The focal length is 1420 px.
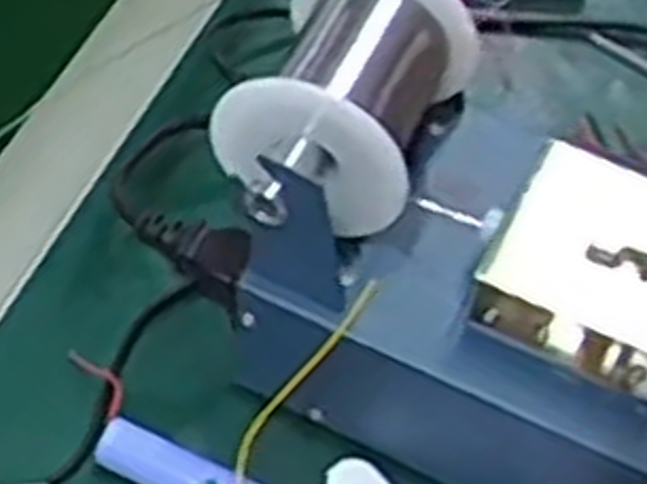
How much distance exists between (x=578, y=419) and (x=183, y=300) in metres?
0.159

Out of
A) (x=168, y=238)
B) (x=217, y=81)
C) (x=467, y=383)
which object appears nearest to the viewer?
(x=467, y=383)

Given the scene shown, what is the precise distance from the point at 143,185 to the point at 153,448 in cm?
12.0

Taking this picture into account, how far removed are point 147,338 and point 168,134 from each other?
0.268 ft

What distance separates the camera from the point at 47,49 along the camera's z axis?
1067 mm

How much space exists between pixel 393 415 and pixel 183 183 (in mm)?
131

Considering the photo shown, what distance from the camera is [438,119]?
505mm

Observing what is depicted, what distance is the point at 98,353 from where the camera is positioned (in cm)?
53.8

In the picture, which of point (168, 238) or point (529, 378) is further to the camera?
point (168, 238)

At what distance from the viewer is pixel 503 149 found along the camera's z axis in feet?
1.717

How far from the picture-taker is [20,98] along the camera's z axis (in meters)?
1.091

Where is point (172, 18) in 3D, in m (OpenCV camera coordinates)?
(-0.065, -0.096, 0.610)

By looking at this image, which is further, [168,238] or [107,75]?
[107,75]

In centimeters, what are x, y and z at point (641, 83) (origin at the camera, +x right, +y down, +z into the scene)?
(13.2, -6.6, 61.8)

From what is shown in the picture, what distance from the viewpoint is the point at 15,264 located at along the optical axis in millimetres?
577

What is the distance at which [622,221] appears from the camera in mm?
462

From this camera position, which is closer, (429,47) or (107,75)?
(429,47)

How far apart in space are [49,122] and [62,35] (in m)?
0.504

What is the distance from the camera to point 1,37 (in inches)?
41.77

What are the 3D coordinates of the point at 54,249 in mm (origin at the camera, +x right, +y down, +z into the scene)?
(-108, 3, 563)

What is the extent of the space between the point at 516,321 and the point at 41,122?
22.6cm

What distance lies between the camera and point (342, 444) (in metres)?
0.506

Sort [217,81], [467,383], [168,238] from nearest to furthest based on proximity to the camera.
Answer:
[467,383]
[168,238]
[217,81]
